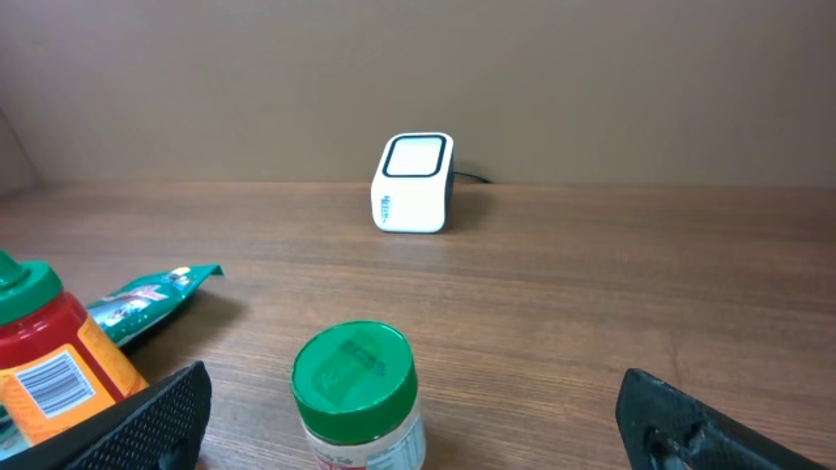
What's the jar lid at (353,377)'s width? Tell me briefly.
6.1 centimetres

